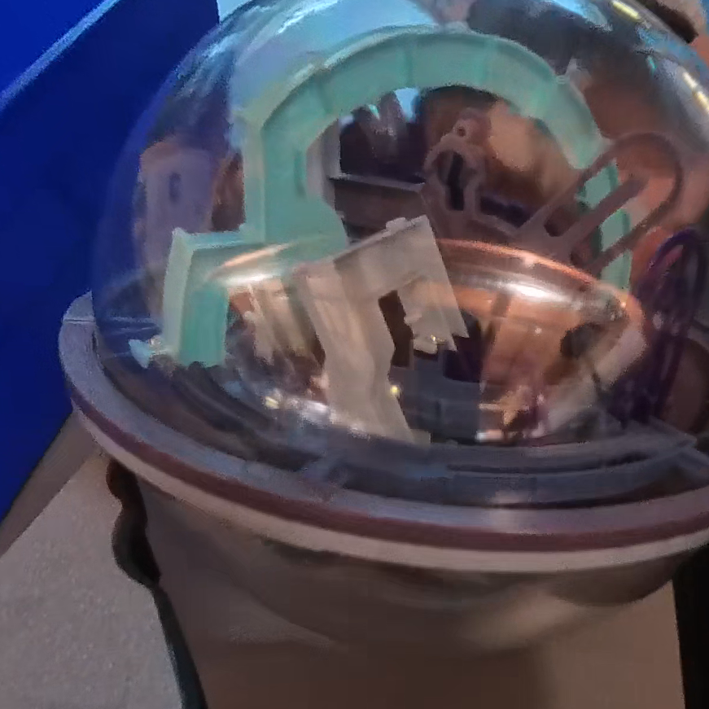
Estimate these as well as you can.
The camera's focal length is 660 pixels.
Let me know the depth of the surface at 347,639. Answer in a sentence.
Answer: The distance between the camera and the surface at 347,639 comes out to 4 inches.
How long would a straight line from the surface at 347,639 to the maze ball at 428,229 be? Answer in a sentence.
Answer: The surface at 347,639 and the maze ball at 428,229 are 3 inches apart.
Calculate the distance from the surface at 190,221 to the surface at 152,376. Answer in a sentence.
Answer: The direct distance between the surface at 190,221 and the surface at 152,376 works out to 1 inch.
What's the distance from my viewpoint to the surface at 691,176? Answer in a sentence.
Answer: From the lens, the surface at 691,176 is about 4 inches away.
